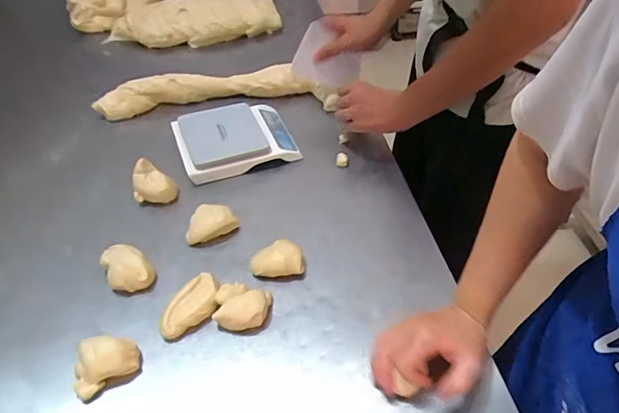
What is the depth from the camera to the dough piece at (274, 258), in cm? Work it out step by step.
Edges: (249, 263), (304, 263)
True span across the line of sight ≈ 7.5 cm
Apparent span = 304 − 249 = 55 px
Focal length ≈ 440 px
Depth = focal length × true span ÷ apparent span = 440 × 7.5 ÷ 55 = 60.0 cm
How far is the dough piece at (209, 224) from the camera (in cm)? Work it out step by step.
Edges: (188, 224), (239, 224)
True span across the line of sight ≈ 7.2 cm
Apparent span = 239 − 188 = 51 px
Depth = focal length × true span ÷ apparent span = 440 × 7.2 ÷ 51 = 62.1 cm
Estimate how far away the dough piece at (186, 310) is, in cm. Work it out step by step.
Edges: (217, 281), (162, 336)
True span across the line of sight ≈ 9.6 cm
Apparent span = √((217 − 162)² + (336 − 281)²) = 78 px
Depth = focal length × true span ÷ apparent span = 440 × 9.6 ÷ 78 = 54.2 cm
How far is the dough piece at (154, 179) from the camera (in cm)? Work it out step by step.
Edges: (132, 187), (178, 187)
True span across the line of sight ≈ 6.9 cm
Apparent span = 178 − 132 = 46 px
Depth = focal length × true span ÷ apparent span = 440 × 6.9 ÷ 46 = 66.0 cm
